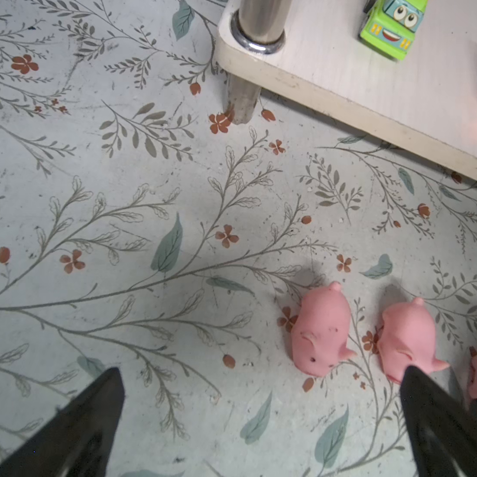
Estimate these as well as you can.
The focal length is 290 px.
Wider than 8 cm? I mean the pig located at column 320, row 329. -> no
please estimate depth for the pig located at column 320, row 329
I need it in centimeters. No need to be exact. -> It's about 16 cm away.
